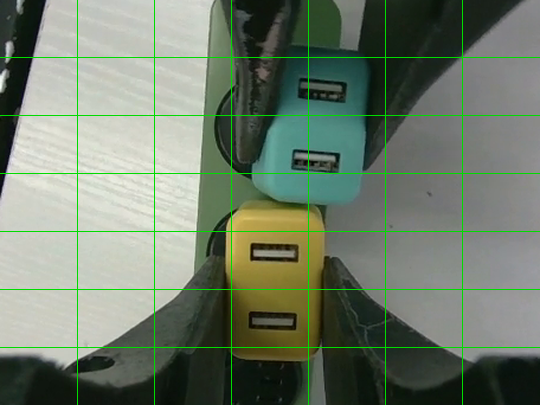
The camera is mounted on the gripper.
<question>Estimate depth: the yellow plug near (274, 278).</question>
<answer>Its depth is about 13.1 cm.</answer>
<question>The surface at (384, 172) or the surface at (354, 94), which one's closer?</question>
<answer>The surface at (354, 94), I think.</answer>
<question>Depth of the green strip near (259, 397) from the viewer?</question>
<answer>It's 18.5 cm away.</answer>
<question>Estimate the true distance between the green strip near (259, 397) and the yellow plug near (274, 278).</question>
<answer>Somewhere around 7.5 cm.</answer>
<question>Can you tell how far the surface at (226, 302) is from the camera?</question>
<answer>Roughly 12.7 cm.</answer>
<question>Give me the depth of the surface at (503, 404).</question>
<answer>Roughly 3.3 cm from the viewpoint.</answer>
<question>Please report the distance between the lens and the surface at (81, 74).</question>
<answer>I'd say 21.1 cm.</answer>
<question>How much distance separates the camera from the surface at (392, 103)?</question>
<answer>I'd estimate 12.0 cm.</answer>
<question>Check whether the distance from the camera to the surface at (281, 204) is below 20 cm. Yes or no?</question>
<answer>yes</answer>
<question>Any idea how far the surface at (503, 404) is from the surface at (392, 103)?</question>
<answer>I get 9.6 cm.</answer>
